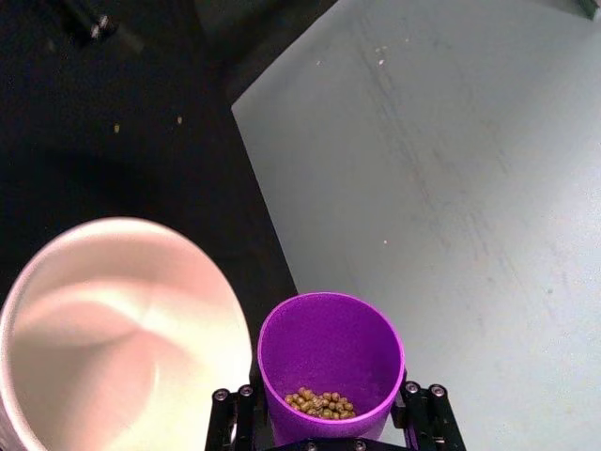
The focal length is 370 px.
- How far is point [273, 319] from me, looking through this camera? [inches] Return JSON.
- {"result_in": 6.0}
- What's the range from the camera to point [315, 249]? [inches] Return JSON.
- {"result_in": 30.8}
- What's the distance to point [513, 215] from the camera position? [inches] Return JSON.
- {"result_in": 23.6}
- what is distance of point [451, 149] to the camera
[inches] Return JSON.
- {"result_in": 25.6}
